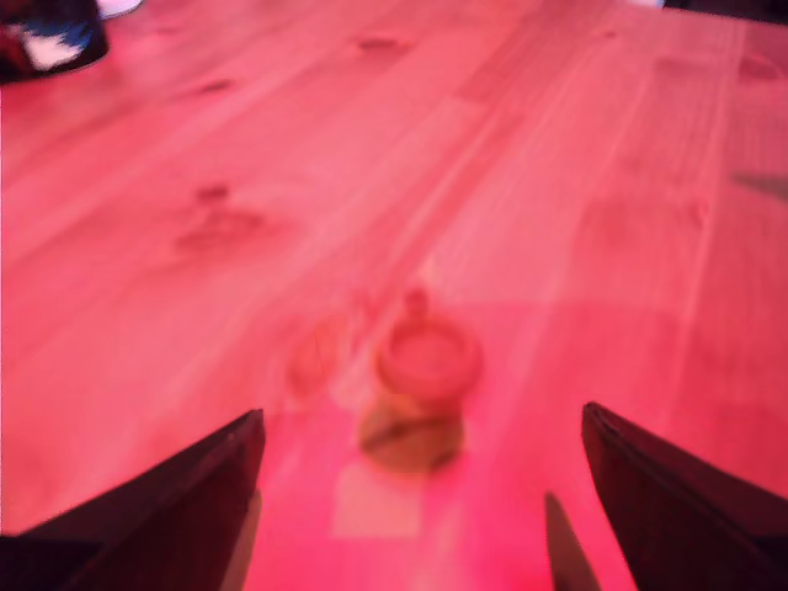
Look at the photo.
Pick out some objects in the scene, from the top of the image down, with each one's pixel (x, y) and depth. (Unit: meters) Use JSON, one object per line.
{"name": "black cup", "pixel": [38, 38], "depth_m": 0.313}
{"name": "small round orange object", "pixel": [430, 361], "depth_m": 0.142}

